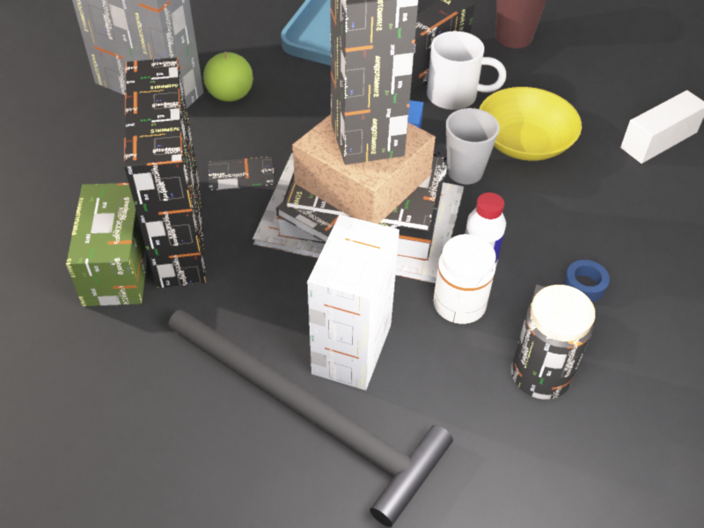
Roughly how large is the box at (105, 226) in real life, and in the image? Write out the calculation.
True span ~ 14.3 cm
Endpoints: (104, 184), (108, 305)
Span in the image = sqrt((108 - 104)**2 + (305 - 184)**2) = 121 px
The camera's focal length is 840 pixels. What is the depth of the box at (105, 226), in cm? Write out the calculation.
Depth = focal length * true span / span in the image = 840 * 14.3 / 121 = 99.3 cm
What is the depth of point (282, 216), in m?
1.003
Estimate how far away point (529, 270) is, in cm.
101.3
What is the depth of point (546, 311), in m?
0.818
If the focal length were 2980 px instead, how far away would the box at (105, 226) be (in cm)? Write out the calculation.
Depth = focal length * true span / span in the image = 2980 * 14.3 / 121 = 352.2 cm
